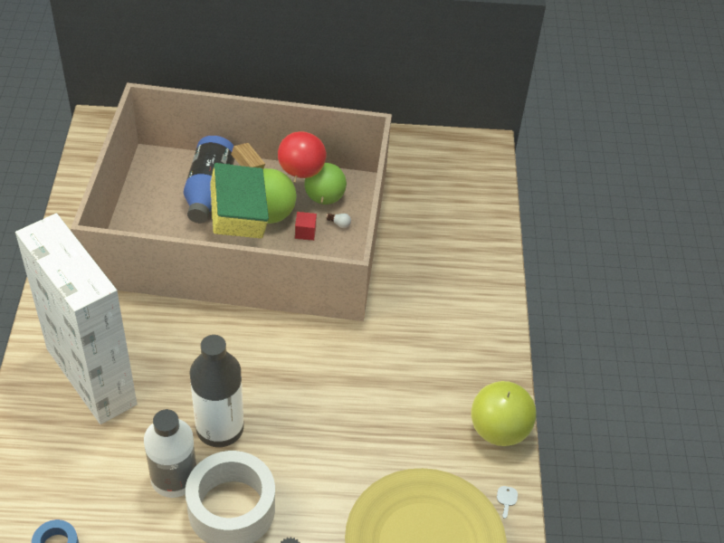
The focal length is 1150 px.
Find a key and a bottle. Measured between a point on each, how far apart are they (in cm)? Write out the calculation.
Key: pixel (507, 498), depth ≈ 143.3 cm
Bottle: pixel (216, 394), depth ≈ 137.0 cm
Offset in the image plane ≈ 38.0 cm
Depth offset = 143.3 − 137.0 = 6.3 cm
Total distance = √(offset in the image plane² + depth offset²) = √(38.0² + 6.3²) = 38.5 cm
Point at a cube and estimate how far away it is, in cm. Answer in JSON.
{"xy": [305, 225], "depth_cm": 167.2}
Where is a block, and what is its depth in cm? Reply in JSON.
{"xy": [247, 156], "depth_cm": 165.7}
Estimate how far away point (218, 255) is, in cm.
153.4
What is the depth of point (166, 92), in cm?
171.8
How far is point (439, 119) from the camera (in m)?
1.860
